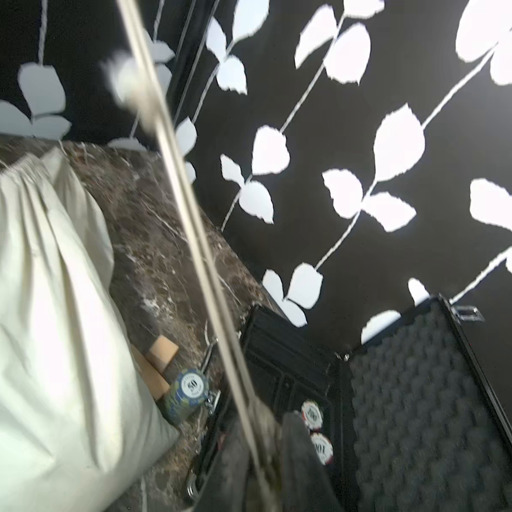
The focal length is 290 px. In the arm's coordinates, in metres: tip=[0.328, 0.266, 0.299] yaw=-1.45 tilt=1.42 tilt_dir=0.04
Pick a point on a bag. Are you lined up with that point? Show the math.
Bag: at (64, 427)
Where the gripper would land, going straight down: (265, 426)
Offset right in the picture: about -0.067 m
Offset up in the picture: about 0.057 m
Picture right, in the arm's axes = (cos(yaw), sin(yaw)) = (cos(-1.45), sin(-1.45)) = (0.121, -0.993)
Picture up, in the arm's axes = (-sin(yaw), cos(yaw)) = (0.993, 0.121)
Move = offset right * picture right + offset up * picture up = -0.067 * (0.121, -0.993) + 0.057 * (0.993, 0.121) = (0.048, 0.073) m
Goal = tip + move = (0.328, 0.266) + (0.048, 0.073) = (0.376, 0.339) m
Length of the move = sqrt(0.048^2 + 0.073^2) = 0.087 m
Lined up (within 0.02 m)? 0.087 >= 0.02, so no
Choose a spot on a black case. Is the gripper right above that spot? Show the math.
Black case: at (297, 372)
Where the gripper would land, going straight down: (265, 426)
Offset right in the picture: about 0.223 m
Offset up in the picture: about 0.251 m
Picture right, in the arm's axes = (cos(yaw), sin(yaw)) = (cos(-1.45), sin(-1.45)) = (0.121, -0.993)
Picture up, in the arm's axes = (-sin(yaw), cos(yaw)) = (0.993, 0.121)
Move = offset right * picture right + offset up * picture up = 0.223 * (0.121, -0.993) + 0.251 * (0.993, 0.121) = (0.276, -0.191) m
Goal = tip + move = (0.328, 0.266) + (0.276, -0.191) = (0.604, 0.075) m
Length of the move = sqrt(0.276^2 + (-0.191)^2) = 0.336 m
Lined up (within 0.02 m)? 0.336 >= 0.02, so no
